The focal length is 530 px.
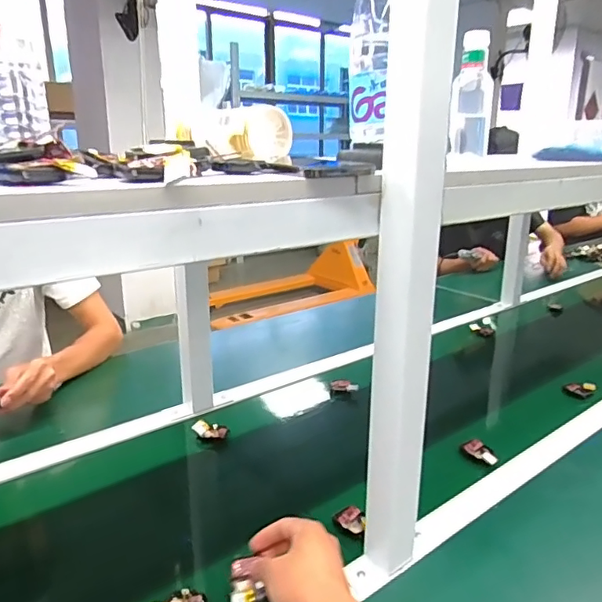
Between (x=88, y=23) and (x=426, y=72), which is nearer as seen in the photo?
(x=426, y=72)

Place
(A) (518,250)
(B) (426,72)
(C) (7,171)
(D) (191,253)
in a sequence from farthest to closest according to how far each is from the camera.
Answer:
(A) (518,250) > (B) (426,72) > (D) (191,253) > (C) (7,171)

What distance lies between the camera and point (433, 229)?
465 millimetres

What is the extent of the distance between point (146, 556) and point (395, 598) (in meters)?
0.63

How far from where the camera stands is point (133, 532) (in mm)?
1098

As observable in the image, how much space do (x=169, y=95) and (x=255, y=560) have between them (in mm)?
614

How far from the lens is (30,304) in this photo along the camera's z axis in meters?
1.05

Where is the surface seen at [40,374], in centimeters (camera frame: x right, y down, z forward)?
(-40.4, 11.4, 82.0)

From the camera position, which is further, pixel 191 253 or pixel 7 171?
pixel 191 253

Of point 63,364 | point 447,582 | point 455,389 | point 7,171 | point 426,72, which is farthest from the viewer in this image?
point 455,389

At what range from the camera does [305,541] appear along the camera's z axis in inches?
18.72

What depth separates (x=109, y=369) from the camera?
1054mm

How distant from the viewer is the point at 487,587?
62.9 centimetres

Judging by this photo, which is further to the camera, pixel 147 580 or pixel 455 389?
pixel 455 389

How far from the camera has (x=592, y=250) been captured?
68.57 inches

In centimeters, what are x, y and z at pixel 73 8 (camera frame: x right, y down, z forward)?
(-106.5, -137.0, 244.5)

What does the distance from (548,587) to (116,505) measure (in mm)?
837

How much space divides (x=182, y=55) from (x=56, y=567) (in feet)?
3.13

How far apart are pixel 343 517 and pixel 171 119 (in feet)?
1.92

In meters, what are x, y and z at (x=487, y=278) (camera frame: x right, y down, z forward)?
(0.607, -0.073, 1.705)

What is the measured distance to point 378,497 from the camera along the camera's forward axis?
21.66 inches

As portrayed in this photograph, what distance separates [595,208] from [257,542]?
2.19 m

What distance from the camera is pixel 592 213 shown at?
224.9cm
